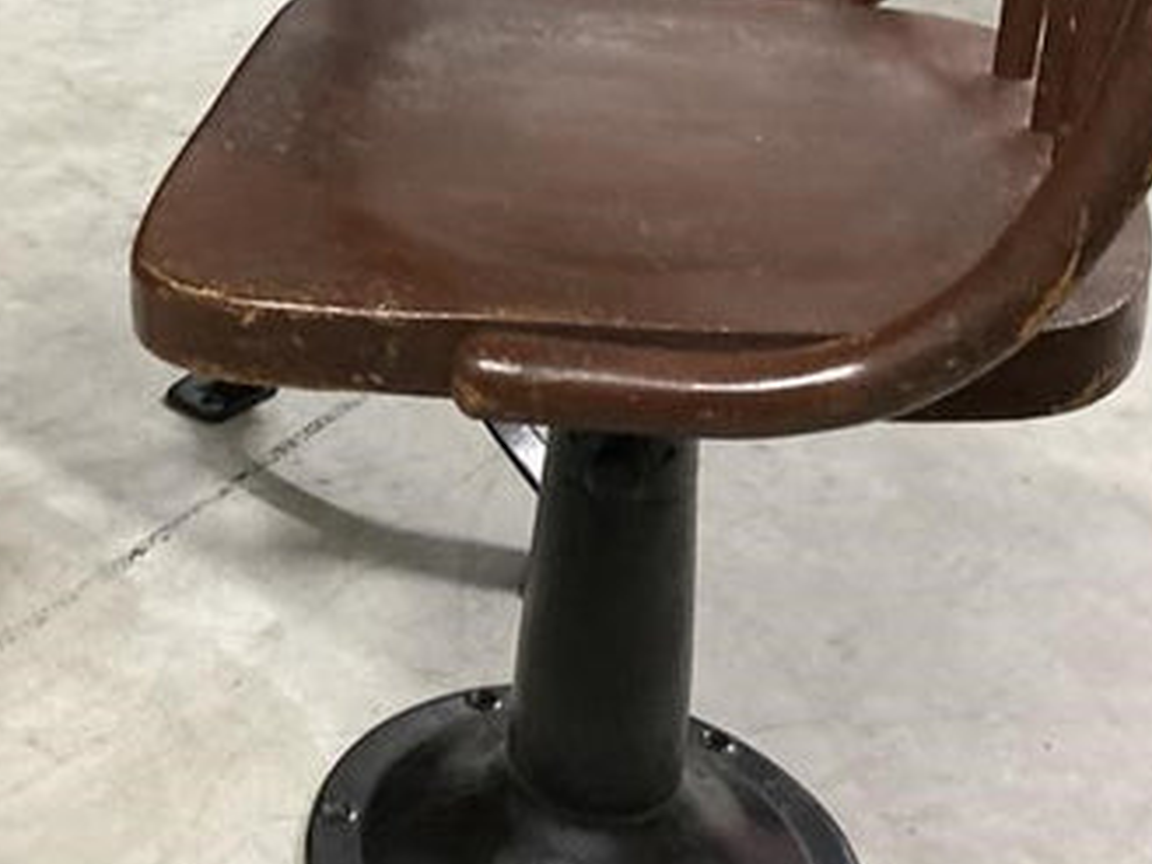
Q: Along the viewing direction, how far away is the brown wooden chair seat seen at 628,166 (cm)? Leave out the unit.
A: 137
